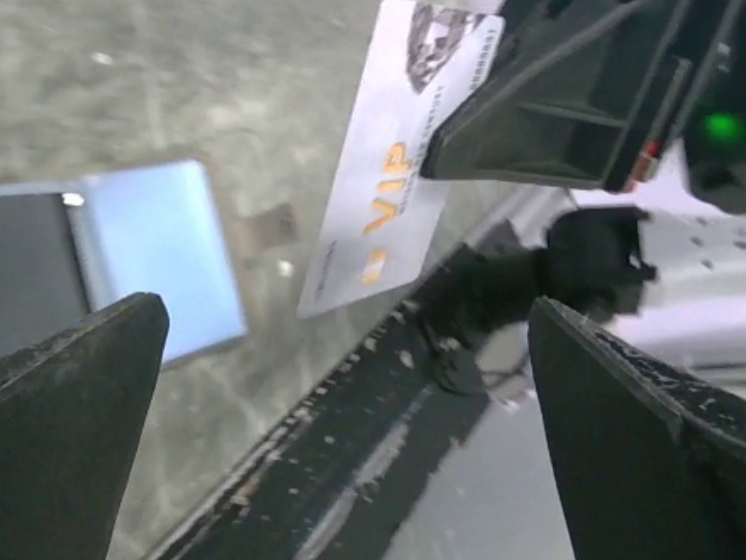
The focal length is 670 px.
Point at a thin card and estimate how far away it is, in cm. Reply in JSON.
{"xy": [431, 53], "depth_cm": 16.6}
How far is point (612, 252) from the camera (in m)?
0.48
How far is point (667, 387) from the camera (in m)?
0.10
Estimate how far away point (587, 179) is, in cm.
22.8
